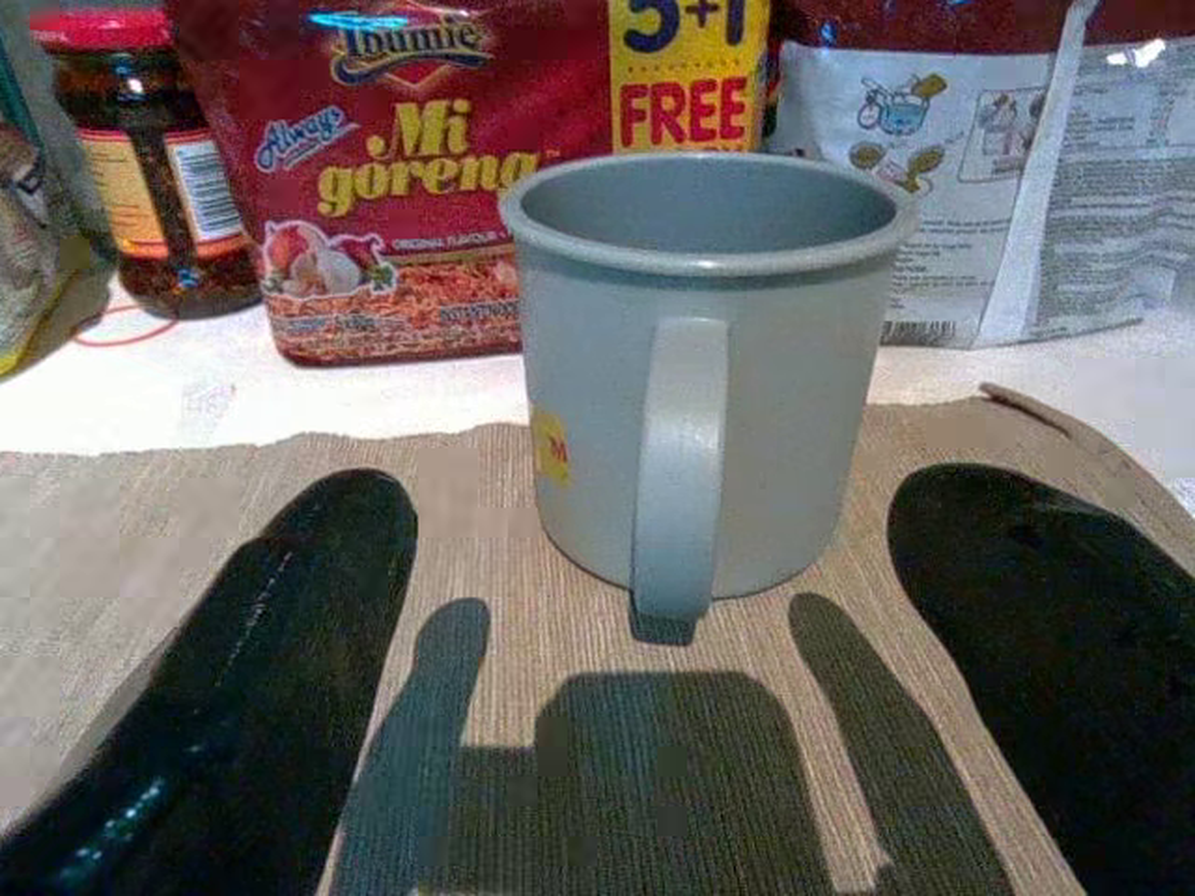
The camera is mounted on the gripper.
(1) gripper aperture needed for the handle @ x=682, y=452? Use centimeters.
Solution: roughly 1.2 centimeters
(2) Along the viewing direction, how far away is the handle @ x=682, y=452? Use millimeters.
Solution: roughly 113 millimeters
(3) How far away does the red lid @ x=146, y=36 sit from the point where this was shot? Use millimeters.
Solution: roughly 254 millimeters
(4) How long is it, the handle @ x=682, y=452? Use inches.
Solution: roughly 1.9 inches
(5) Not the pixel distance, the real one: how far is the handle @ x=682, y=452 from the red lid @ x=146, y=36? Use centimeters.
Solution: roughly 25.8 centimeters
